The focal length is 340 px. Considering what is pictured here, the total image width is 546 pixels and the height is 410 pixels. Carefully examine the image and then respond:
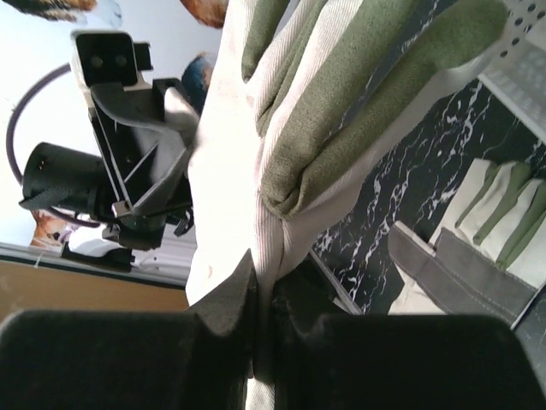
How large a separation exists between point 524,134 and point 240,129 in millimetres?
368

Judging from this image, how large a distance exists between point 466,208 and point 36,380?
43.9 centimetres

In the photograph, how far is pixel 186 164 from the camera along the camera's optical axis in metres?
0.19

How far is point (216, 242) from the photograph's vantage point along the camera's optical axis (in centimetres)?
15.5

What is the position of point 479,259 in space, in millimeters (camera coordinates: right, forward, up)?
(226, 362, -60)

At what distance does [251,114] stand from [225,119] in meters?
0.02

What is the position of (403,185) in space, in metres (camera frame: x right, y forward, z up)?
(0.196, 0.503, 0.029)

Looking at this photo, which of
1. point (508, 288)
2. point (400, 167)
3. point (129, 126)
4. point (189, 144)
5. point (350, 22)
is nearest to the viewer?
point (350, 22)

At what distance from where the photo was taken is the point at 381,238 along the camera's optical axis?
516 millimetres

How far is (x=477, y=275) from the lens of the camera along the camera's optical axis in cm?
36.0

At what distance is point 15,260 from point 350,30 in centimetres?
95.7

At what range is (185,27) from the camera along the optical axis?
73.3 centimetres

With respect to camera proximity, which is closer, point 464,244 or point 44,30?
point 464,244

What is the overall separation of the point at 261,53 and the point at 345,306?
0.50 meters

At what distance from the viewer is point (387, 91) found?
0.293 ft

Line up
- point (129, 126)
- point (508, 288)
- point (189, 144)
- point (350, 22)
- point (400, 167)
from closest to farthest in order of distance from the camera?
1. point (350, 22)
2. point (189, 144)
3. point (129, 126)
4. point (508, 288)
5. point (400, 167)

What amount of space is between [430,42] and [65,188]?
0.31 metres

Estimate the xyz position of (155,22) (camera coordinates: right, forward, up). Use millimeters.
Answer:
(-251, 713, 388)

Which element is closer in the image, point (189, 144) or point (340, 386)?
point (340, 386)

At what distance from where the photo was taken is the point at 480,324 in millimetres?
33

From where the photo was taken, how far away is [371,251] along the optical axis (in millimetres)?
527

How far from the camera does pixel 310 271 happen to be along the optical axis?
645mm

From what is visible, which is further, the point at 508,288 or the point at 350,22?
the point at 508,288
